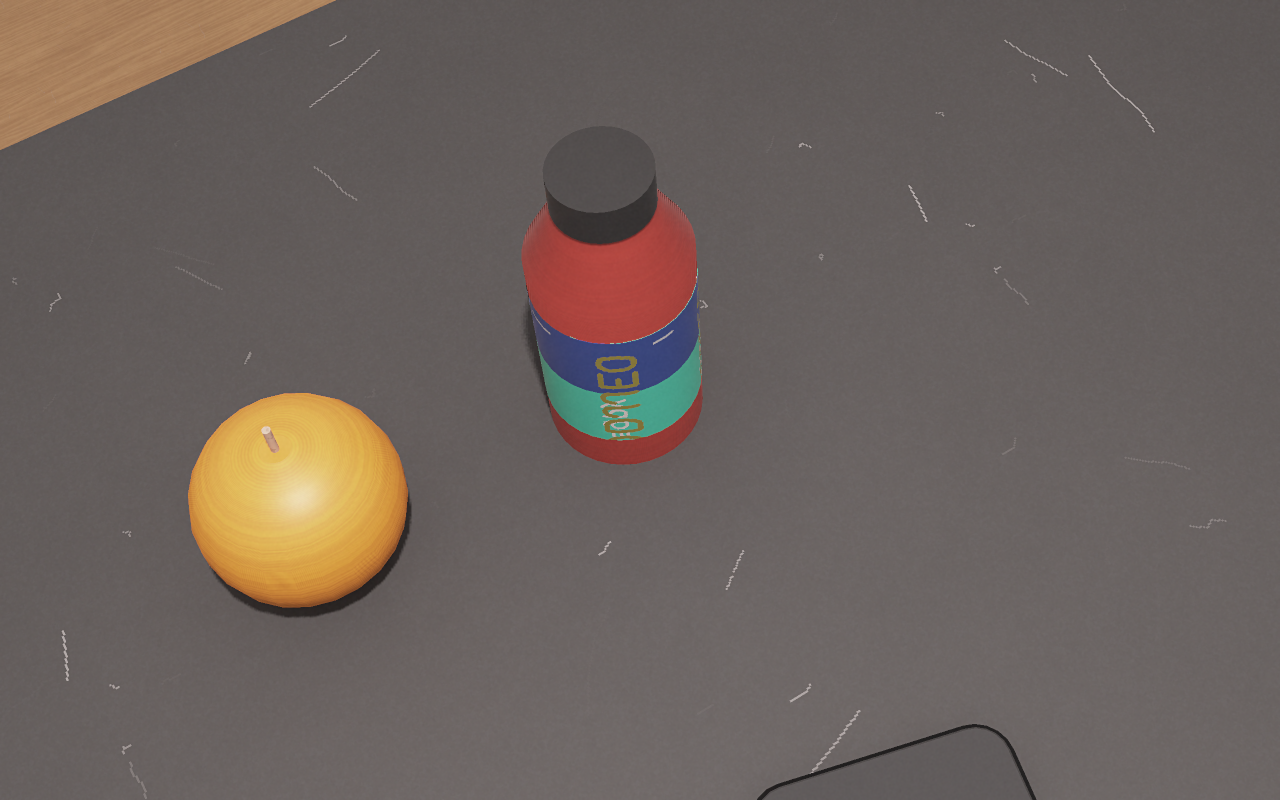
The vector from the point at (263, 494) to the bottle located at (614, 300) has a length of 111 mm.
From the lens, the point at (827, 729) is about 457 mm away.
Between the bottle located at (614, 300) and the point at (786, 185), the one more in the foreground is the bottle located at (614, 300).
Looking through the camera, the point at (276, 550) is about 445 mm away.
